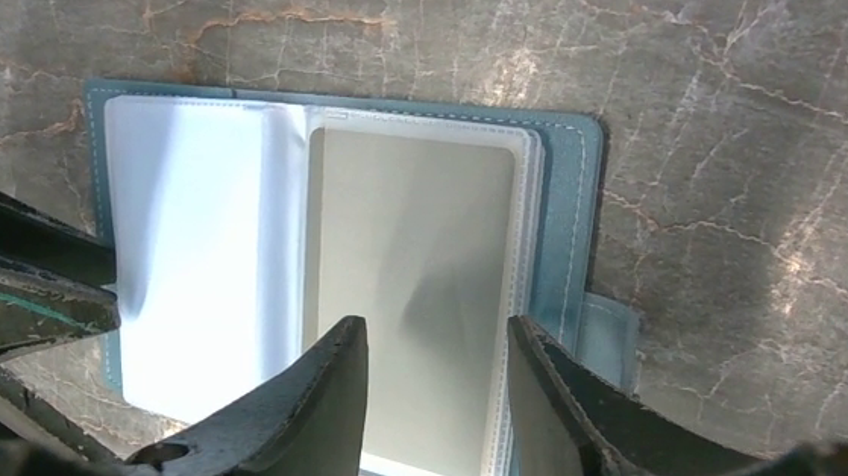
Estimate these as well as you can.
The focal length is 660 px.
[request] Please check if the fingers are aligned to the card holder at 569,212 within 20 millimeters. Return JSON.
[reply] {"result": false}
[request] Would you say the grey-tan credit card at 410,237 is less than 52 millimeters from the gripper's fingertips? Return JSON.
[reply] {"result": true}
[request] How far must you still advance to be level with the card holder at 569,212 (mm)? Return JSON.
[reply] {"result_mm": 24}
